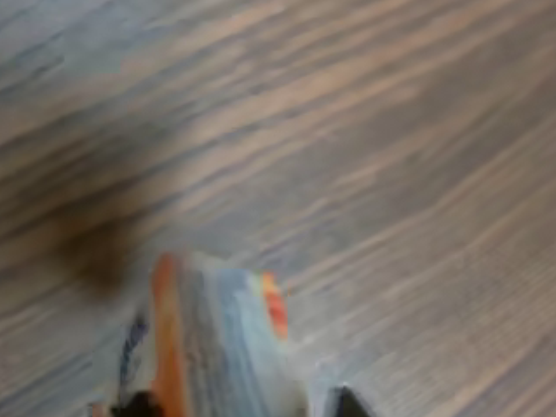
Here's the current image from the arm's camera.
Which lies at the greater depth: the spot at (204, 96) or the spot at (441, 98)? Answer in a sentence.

Between the spot at (204, 96) and the spot at (441, 98), the object deeper in the scene is the spot at (441, 98).

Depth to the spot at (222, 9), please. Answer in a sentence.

From the viewpoint of this photo, the spot at (222, 9) is 16.2 cm away.

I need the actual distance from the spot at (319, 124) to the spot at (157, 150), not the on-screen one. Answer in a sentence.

The distance from the spot at (319, 124) to the spot at (157, 150) is 5.1 cm.

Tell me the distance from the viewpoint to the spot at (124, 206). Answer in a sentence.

The spot at (124, 206) has a depth from the camera of 16.1 cm.

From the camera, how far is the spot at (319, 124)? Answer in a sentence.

The estimated depth of the spot at (319, 124) from the camera is 17.8 cm.

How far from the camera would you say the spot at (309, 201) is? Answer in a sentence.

The range from the camera to the spot at (309, 201) is 18.1 cm.

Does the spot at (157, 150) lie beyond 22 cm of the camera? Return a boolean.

False

